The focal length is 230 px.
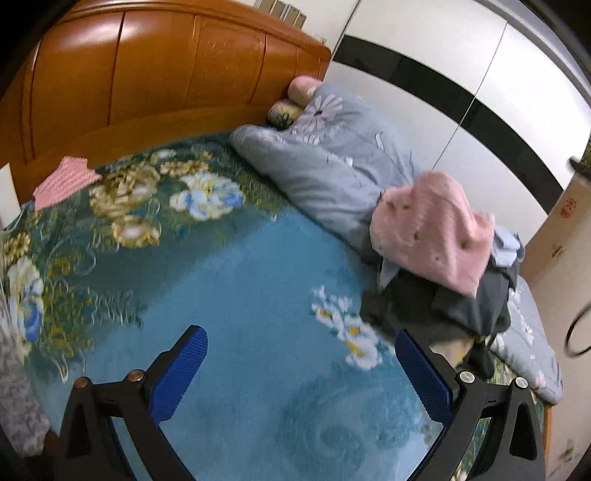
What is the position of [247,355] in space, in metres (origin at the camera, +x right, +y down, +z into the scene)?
(-0.075, 0.143, 0.311)

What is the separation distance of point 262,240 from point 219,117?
2.111 feet

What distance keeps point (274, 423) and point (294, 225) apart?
0.434 m

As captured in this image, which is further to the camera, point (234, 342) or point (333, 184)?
point (333, 184)

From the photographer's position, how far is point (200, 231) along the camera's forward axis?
442mm

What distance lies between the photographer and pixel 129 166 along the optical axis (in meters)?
0.489

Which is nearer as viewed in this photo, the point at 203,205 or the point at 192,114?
the point at 203,205

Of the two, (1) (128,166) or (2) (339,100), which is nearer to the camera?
(1) (128,166)

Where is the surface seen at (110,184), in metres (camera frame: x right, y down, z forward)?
(-0.493, -0.196, 0.421)

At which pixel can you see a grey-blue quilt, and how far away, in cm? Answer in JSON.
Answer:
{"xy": [314, 167], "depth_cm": 56.5}

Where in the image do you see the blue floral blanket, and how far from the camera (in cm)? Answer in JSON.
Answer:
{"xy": [240, 259], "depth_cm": 43.1}

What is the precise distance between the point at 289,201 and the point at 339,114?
1.690ft

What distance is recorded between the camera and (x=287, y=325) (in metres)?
0.371

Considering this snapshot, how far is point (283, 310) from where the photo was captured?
1.277 feet

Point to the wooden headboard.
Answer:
(148, 74)

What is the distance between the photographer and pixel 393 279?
465 millimetres

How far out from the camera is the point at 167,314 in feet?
0.995

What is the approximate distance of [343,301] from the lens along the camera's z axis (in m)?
0.448

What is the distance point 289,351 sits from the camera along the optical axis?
1.113 ft

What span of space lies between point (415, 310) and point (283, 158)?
500mm

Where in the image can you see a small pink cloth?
(63, 181)

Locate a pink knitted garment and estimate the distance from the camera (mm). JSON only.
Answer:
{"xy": [432, 229], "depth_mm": 369}

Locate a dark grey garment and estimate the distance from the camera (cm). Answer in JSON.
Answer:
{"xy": [462, 303], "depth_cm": 34.8}
